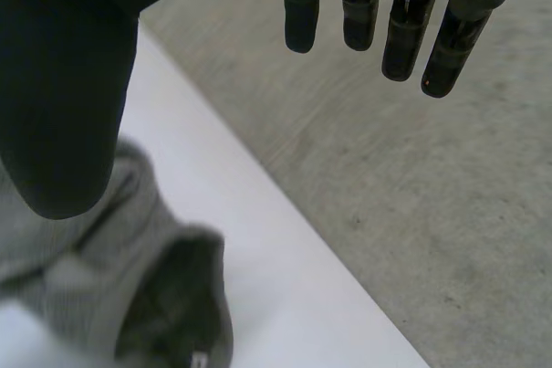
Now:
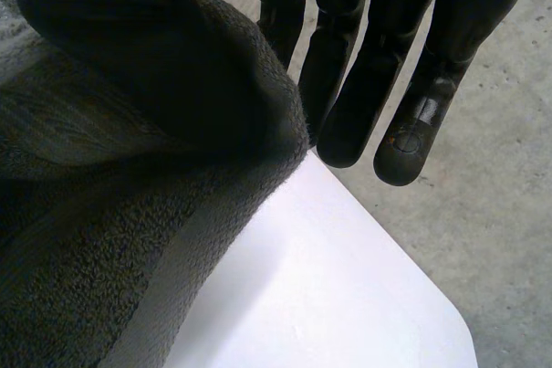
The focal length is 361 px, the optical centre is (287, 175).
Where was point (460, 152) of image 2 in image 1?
[484, 278]
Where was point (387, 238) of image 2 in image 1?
[415, 357]
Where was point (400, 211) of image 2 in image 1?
[428, 329]
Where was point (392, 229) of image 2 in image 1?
[420, 346]
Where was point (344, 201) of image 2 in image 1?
[372, 317]
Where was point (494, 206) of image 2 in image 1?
[522, 334]
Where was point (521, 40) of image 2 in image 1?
[536, 181]
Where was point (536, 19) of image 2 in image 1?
[548, 164]
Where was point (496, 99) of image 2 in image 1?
[517, 232]
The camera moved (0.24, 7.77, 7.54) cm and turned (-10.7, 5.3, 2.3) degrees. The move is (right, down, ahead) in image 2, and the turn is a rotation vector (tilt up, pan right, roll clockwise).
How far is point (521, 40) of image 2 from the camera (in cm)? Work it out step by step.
Same point in image 1: (536, 181)
Lens distortion: small
With the camera's turn undone = (536, 181) rotated by (10.7, -5.3, -2.3) degrees = (492, 106)
Shift in y = 106 - 40 = 66 px
Pixels from centre = 106 - 175 = -69 px
Depth = (focal length × move down - pixels from centre × move ahead) / shift = (361 × 7.77 - (-69) × 7.54) / 66 = (2804.97 - (-520.26)) / 66 = 3325.23 / 66 = 50.4 cm
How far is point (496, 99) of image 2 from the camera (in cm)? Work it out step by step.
Same point in image 1: (517, 232)
Lens distortion: small
With the camera's turn undone = (517, 232) rotated by (10.7, -5.3, -2.3) degrees = (471, 155)
Shift in y = 155 - 99 = 56 px
Pixels from centre = 155 - 175 = -20 px
Depth = (focal length × move down - pixels from centre × move ahead) / shift = (361 × 7.77 - (-20) × 7.54) / 56 = (2804.97 - (-150.8)) / 56 = 2955.77 / 56 = 52.8 cm
